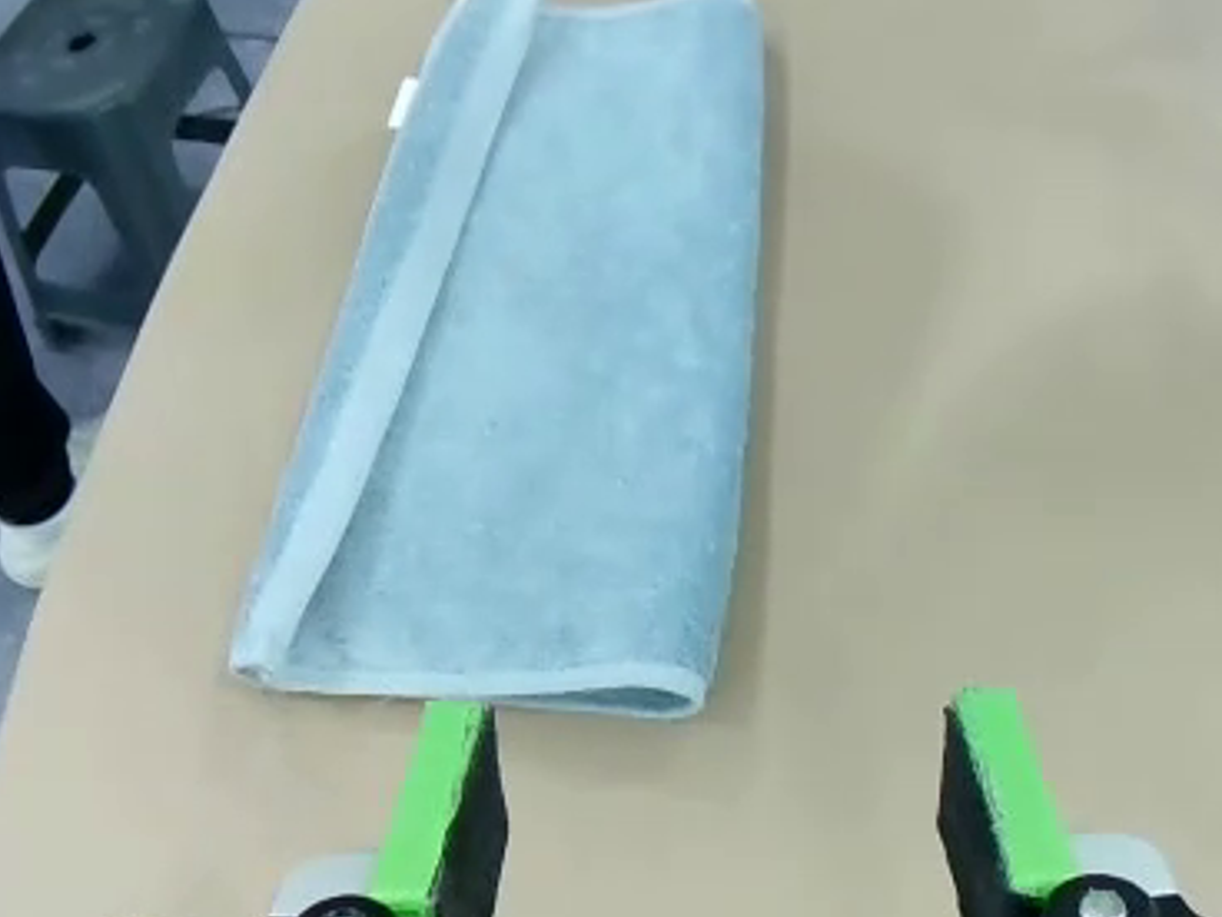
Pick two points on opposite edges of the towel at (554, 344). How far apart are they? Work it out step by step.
True size ≈ 15.7 cm
Endpoints: (341, 318), (750, 369)
Size in the image = sqrt((750 - 341)^2 + (369 - 318)^2) = 412 px
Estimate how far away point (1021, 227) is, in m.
0.49
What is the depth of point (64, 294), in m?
1.46
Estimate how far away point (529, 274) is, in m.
0.46
